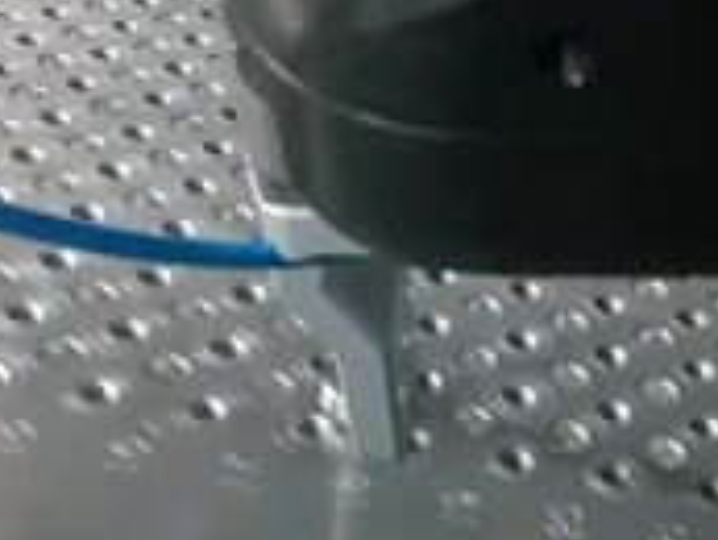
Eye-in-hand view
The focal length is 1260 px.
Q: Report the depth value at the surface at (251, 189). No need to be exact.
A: The surface at (251, 189) sits about 0.32 m away.
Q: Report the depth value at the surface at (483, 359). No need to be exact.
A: The surface at (483, 359) sits about 0.27 m away.
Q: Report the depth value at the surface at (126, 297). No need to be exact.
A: The surface at (126, 297) sits about 0.27 m away.
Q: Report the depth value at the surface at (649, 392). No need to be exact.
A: The surface at (649, 392) sits about 0.27 m away.
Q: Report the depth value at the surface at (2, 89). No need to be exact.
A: The surface at (2, 89) sits about 0.34 m away.
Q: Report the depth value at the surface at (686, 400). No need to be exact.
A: The surface at (686, 400) sits about 0.26 m away.
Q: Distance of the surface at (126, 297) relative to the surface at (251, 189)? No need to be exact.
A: They're about 0.05 m apart.
